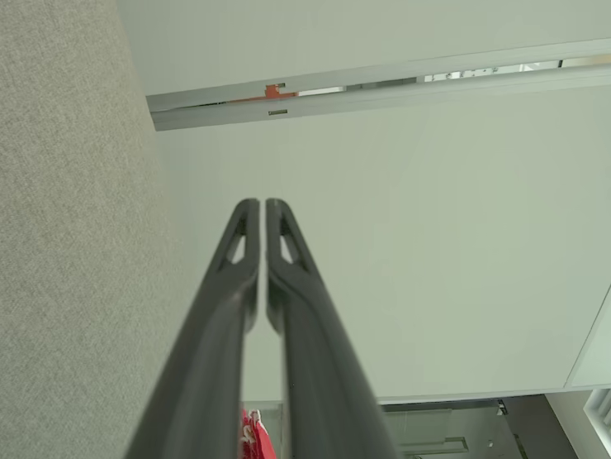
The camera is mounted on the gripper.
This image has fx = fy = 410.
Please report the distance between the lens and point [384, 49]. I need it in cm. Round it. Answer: 68 centimeters
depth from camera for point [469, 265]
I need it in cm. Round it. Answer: 99 centimeters
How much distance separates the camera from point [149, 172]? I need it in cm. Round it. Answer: 37 centimeters
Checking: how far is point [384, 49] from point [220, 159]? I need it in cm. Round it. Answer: 36 centimeters
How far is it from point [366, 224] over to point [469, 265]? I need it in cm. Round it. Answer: 27 centimeters
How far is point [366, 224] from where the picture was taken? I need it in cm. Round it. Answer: 90 centimeters
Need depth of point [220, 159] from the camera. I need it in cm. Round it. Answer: 78 centimeters
